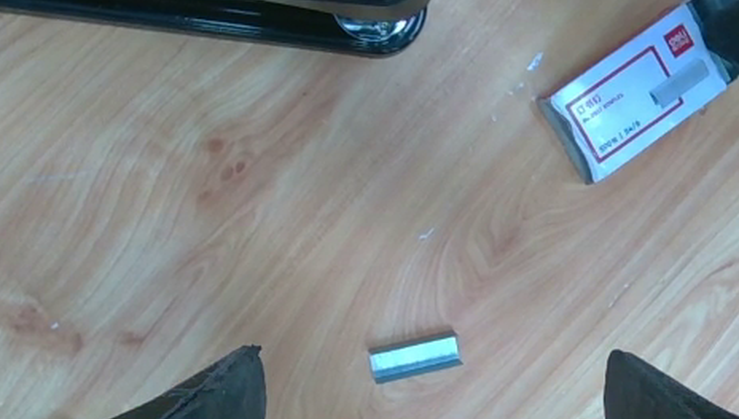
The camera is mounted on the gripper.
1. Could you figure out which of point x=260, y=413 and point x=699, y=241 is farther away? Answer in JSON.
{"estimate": "point x=699, y=241"}
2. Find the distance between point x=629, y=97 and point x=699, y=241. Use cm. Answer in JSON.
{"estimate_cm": 7}
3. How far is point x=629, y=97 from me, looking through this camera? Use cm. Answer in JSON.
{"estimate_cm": 26}
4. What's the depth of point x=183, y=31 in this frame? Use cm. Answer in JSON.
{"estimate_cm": 25}
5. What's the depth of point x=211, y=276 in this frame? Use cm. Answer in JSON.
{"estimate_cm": 26}
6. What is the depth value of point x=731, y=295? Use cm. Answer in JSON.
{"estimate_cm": 29}
